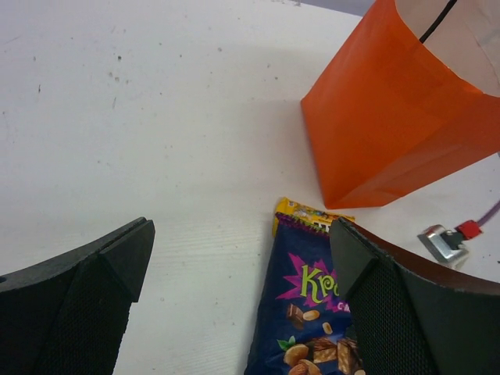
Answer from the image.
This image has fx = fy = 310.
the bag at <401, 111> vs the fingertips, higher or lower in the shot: Higher.
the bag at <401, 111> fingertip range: 246mm.
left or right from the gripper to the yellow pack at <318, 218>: Right.
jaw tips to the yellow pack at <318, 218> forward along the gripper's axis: 184mm.
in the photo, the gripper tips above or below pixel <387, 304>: Above.
